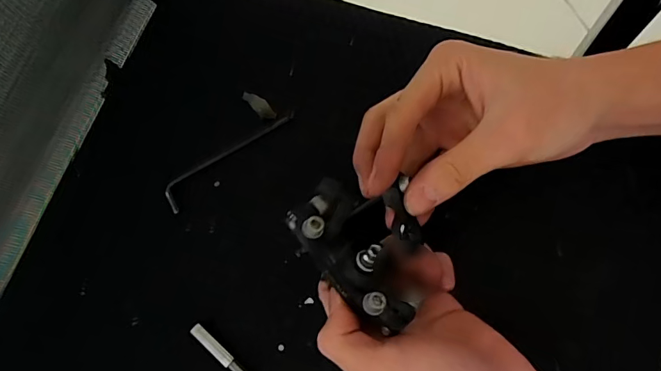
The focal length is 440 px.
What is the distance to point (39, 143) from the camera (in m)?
0.366

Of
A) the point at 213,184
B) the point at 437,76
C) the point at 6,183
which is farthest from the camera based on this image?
the point at 6,183

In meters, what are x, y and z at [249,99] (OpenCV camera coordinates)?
(-0.061, -0.065, 0.331)

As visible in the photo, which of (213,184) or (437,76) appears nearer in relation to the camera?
(437,76)

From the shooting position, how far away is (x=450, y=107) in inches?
9.78

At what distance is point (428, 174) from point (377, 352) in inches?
3.46

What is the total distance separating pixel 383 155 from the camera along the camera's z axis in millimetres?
214

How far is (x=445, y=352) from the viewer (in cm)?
20.3

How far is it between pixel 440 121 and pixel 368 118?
4.2 cm

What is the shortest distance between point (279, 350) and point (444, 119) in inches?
7.26

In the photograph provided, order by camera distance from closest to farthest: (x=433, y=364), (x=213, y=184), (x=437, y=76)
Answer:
(x=433, y=364)
(x=437, y=76)
(x=213, y=184)

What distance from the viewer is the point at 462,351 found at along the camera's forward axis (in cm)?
20.8

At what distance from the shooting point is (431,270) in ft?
0.854

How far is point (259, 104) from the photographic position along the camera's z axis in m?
0.331

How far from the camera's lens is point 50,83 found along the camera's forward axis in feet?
1.174

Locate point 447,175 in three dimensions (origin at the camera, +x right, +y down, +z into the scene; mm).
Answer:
(57, -5, 213)

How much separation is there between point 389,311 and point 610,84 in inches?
6.21

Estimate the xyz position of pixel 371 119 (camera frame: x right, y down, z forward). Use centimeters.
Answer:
(2.4, -3.8, 25.0)

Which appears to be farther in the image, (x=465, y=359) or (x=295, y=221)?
(x=295, y=221)

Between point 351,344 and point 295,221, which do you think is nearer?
point 351,344

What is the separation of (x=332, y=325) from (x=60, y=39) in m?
0.309

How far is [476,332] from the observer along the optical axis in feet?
0.805
